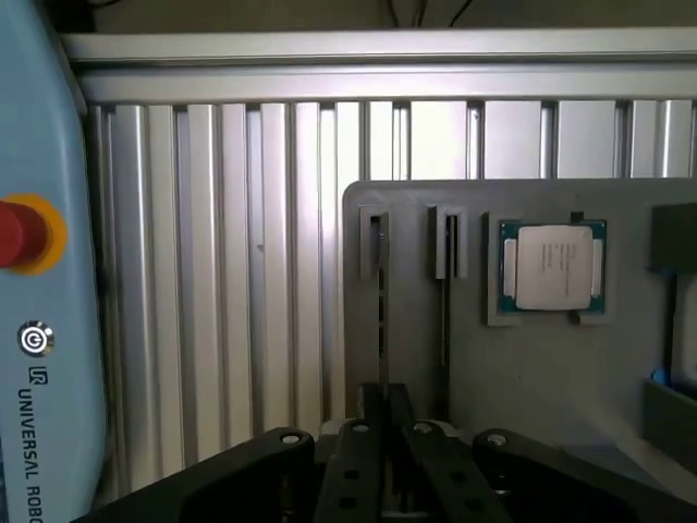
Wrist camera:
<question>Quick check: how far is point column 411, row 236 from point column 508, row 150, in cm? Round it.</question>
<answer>7 cm</answer>
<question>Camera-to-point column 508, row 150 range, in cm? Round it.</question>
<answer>23 cm</answer>
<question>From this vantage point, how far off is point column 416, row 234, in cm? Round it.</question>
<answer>22 cm</answer>
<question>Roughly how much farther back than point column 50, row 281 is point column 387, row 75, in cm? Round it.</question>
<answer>3 cm</answer>
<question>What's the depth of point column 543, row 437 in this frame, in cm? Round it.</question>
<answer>23 cm</answer>
